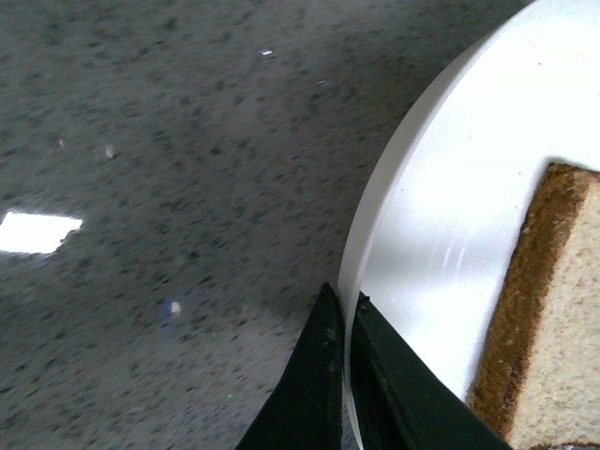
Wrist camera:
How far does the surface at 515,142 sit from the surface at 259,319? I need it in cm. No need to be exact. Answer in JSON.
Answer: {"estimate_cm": 11}
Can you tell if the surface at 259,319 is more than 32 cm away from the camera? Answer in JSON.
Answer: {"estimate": false}
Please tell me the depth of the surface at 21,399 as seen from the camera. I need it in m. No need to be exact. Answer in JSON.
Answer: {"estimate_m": 0.10}
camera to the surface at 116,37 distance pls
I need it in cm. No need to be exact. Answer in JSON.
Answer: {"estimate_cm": 10}
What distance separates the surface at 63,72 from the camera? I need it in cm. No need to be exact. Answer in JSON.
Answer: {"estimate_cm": 9}
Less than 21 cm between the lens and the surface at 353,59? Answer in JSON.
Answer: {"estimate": true}
